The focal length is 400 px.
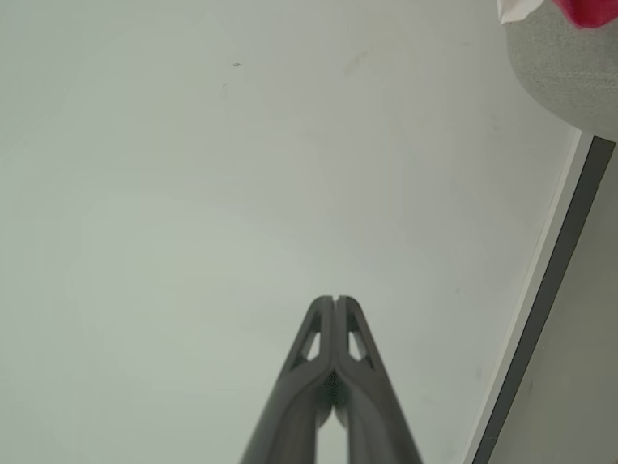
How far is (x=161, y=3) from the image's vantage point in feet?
1.82

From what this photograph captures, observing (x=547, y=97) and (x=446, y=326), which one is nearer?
(x=547, y=97)

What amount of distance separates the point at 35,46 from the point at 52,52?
0.072 ft

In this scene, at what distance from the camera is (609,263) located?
59.5 centimetres

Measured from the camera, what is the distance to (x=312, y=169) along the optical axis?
0.63m

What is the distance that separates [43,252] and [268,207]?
0.38 m

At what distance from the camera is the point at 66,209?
0.65 metres

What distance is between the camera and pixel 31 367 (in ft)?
2.46

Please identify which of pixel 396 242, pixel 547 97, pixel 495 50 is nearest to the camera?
pixel 547 97

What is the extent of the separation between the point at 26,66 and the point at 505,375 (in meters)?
0.96

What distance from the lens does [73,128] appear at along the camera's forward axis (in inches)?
23.90

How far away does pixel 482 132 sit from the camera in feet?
1.99

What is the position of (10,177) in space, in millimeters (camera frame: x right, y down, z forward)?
(-452, -82, 629)

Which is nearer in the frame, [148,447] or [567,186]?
[567,186]

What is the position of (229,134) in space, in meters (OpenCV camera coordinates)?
(-0.117, -0.142, 0.611)

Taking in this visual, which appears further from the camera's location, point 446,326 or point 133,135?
point 446,326

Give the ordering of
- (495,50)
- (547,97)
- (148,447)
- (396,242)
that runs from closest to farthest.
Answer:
1. (547,97)
2. (495,50)
3. (396,242)
4. (148,447)

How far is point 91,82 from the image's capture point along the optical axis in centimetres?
58.7

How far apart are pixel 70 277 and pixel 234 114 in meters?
0.40

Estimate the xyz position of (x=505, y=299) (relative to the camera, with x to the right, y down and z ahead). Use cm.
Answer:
(36.6, 12.4, 70.1)

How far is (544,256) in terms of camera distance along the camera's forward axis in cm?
66.3

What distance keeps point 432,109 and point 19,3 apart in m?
0.57

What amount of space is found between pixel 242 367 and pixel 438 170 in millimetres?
507
